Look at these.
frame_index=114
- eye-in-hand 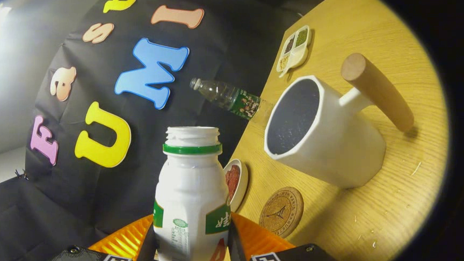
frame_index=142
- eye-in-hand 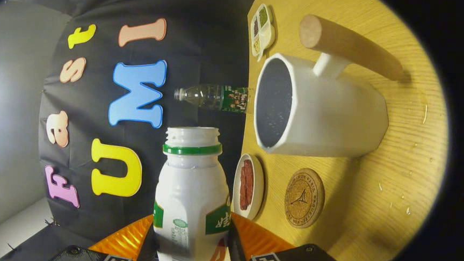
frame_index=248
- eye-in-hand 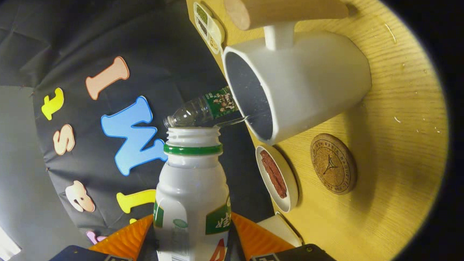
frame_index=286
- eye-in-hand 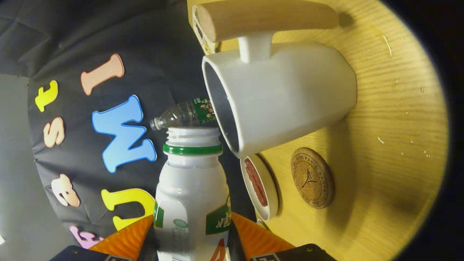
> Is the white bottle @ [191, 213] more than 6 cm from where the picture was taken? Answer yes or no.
yes
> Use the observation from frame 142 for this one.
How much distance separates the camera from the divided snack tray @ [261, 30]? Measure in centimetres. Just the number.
40.3
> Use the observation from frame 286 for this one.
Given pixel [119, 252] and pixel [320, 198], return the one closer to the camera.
pixel [119, 252]
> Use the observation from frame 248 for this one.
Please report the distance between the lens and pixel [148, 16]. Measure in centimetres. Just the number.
68.5
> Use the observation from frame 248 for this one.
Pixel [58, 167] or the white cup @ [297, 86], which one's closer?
white cup @ [297, 86]
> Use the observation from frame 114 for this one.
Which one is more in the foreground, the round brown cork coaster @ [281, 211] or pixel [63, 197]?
round brown cork coaster @ [281, 211]
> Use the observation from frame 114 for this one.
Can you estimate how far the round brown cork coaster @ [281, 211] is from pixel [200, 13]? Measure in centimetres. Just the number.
96.4
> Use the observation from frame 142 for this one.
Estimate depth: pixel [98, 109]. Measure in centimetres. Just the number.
65.4
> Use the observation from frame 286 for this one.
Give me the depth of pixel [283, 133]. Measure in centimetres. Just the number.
10.9
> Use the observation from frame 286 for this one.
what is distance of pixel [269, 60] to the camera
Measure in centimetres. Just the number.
9.4
